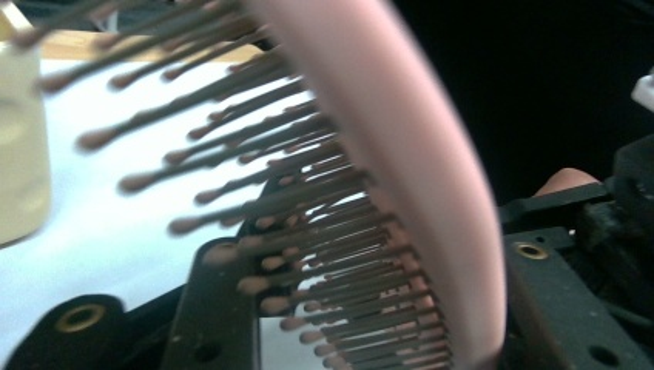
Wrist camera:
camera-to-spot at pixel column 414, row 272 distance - 6.6 centimetres
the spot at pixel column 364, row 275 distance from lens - 7.1 centimetres
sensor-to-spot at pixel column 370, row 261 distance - 7.0 centimetres
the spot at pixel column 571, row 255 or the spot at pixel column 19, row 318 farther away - the spot at pixel column 19, row 318
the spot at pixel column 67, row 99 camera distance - 26.7 centimetres
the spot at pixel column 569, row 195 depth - 12.2 centimetres
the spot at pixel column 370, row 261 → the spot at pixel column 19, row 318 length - 18.0 centimetres
